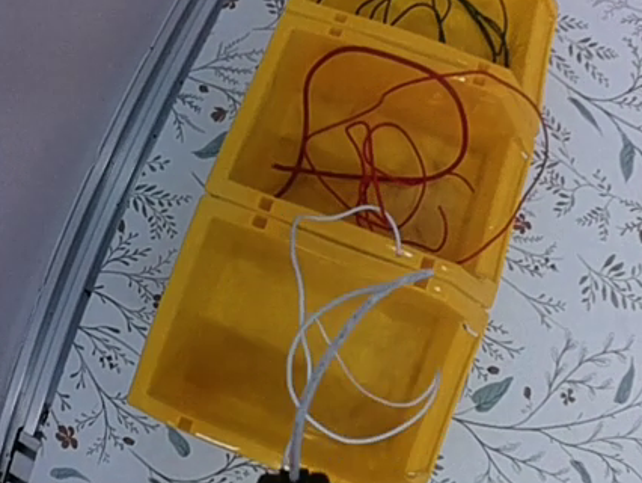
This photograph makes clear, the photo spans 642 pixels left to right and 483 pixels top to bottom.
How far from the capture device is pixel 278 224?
0.262 meters

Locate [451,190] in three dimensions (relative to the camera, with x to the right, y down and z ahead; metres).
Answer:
(0.089, -0.034, 0.343)

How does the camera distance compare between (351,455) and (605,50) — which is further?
(605,50)

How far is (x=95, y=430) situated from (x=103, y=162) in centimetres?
21.4

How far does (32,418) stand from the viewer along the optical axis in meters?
0.333

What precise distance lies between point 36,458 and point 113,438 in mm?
67

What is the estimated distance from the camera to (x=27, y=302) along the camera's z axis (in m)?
0.369

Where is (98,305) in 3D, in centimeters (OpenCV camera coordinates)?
(-15.3, 4.5, 33.1)

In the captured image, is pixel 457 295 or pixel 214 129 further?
pixel 214 129

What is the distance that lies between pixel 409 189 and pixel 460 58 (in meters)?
0.098

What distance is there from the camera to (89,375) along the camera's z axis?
32.3cm

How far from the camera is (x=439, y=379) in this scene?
28.5 centimetres

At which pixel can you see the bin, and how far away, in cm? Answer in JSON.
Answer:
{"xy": [198, 353], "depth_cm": 32.3}

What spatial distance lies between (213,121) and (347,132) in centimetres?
9.6

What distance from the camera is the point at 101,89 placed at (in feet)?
1.208

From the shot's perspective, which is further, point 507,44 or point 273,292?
point 507,44

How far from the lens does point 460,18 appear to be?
14.22 inches

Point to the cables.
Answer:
(380, 172)

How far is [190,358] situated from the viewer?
12.69 inches
